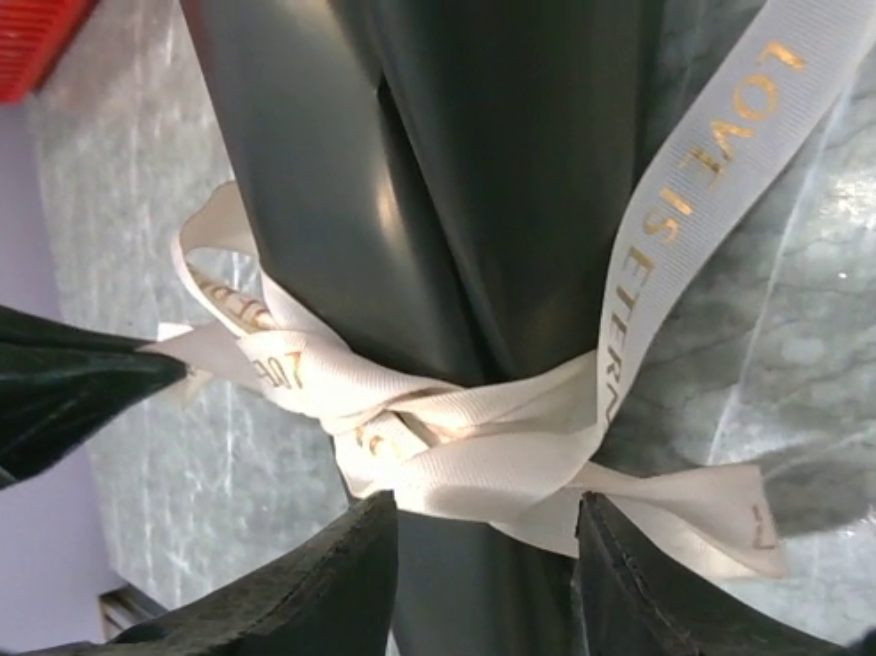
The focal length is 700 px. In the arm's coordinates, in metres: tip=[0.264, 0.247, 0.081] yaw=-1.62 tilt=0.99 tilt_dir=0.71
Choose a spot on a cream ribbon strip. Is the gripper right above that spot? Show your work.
Cream ribbon strip: pixel (494, 454)
Where the gripper would land: (513, 500)
Gap right in the image ≈ -0.005 m
Gap up in the image ≈ 0.010 m
Image right, in the arm's axes = (cos(yaw), sin(yaw)) = (cos(-1.62), sin(-1.62)) = (-0.049, -0.999)
Image up, in the arm's axes = (-sin(yaw), cos(yaw)) = (0.999, -0.049)
Move = gap right × image right + gap up × image up = -0.005 × (-0.049, -0.999) + 0.010 × (0.999, -0.049) = (0.010, 0.005) m
New position = tip + move = (0.264, 0.247) + (0.010, 0.005) = (0.274, 0.252) m
Length of the move = √(0.010² + 0.005²) = 0.011 m
Lined up (within 0.02 m)? 0.011 < 0.02, so yes
